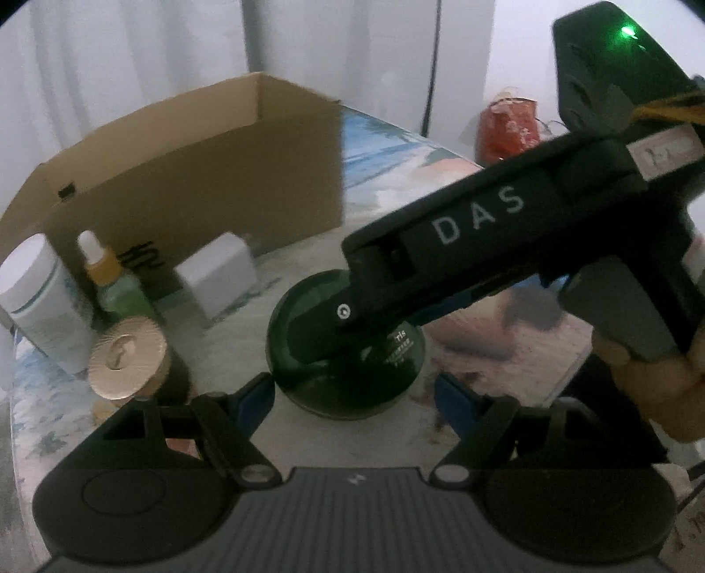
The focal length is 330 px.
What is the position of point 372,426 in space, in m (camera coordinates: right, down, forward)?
(0.012, 0.075, 0.179)

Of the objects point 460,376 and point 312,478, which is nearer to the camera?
point 312,478

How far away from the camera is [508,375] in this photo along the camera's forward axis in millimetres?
198

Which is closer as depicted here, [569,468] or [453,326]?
[569,468]

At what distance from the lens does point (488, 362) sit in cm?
20.5

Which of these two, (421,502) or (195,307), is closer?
(421,502)

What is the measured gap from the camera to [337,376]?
11.0cm

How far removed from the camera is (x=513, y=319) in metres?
0.226

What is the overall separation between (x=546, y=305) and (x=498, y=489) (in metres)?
0.225

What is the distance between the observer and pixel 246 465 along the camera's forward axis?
61mm

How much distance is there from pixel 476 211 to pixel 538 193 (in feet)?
0.051

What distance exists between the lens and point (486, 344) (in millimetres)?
214

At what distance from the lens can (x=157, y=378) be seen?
158 mm

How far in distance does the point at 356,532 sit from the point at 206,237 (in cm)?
25.4

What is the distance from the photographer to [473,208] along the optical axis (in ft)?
0.224

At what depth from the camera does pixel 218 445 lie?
6.8 cm

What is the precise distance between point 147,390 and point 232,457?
128mm

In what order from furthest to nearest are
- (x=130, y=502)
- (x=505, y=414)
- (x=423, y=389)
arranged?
(x=423, y=389)
(x=505, y=414)
(x=130, y=502)

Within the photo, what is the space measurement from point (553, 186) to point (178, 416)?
0.377ft

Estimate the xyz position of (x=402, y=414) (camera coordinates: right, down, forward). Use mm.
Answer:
(29, 70, 183)

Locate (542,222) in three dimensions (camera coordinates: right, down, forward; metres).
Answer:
(0.042, -0.016, 0.062)

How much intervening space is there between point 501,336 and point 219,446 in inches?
8.06

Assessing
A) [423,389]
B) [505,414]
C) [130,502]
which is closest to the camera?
[130,502]
